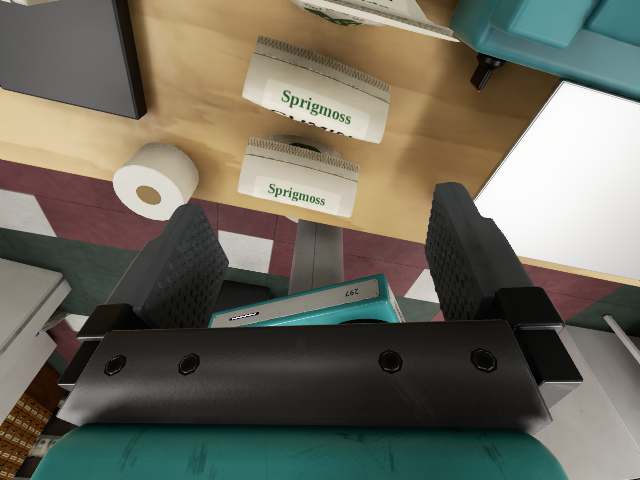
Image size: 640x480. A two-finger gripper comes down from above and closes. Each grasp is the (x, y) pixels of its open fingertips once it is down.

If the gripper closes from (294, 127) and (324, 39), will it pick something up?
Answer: Yes

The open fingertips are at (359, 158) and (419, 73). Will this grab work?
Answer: No

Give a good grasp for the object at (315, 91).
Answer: [[301, 133], [338, 41]]

